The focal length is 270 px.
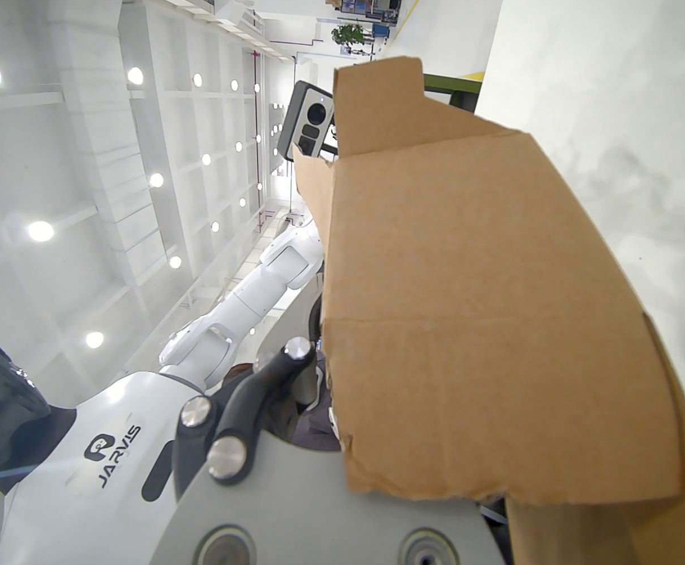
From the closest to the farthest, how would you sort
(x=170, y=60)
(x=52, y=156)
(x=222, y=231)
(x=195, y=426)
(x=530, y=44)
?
(x=195, y=426)
(x=530, y=44)
(x=52, y=156)
(x=170, y=60)
(x=222, y=231)

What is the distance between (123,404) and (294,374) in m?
0.426

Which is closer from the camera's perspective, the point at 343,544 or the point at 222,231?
the point at 343,544

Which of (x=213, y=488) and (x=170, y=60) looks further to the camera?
(x=170, y=60)

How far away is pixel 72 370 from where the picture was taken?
11.286 ft

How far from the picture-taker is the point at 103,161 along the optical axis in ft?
11.199

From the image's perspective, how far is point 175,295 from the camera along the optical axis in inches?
199.65

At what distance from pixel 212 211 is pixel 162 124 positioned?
2035 millimetres

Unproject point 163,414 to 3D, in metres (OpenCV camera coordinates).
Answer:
(-0.245, 0.180, 0.354)

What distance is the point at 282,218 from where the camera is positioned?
21.876 ft

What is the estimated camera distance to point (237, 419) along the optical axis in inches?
2.53

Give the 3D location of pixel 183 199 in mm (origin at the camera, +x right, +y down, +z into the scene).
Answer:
(-3075, -1612, 4932)

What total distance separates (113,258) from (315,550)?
5.439 m

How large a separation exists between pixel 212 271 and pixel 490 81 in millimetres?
6481

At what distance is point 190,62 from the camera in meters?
4.290

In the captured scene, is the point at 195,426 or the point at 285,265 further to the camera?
the point at 285,265

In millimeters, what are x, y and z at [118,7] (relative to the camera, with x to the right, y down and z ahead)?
(-3045, -3718, 2945)

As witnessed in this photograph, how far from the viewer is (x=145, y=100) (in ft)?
12.379

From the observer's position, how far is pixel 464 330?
6.6 cm

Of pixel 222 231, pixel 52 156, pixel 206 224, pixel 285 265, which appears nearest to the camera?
pixel 285 265

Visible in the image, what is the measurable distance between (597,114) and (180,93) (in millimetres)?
5929

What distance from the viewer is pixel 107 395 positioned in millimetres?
379

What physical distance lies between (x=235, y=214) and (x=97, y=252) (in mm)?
3271
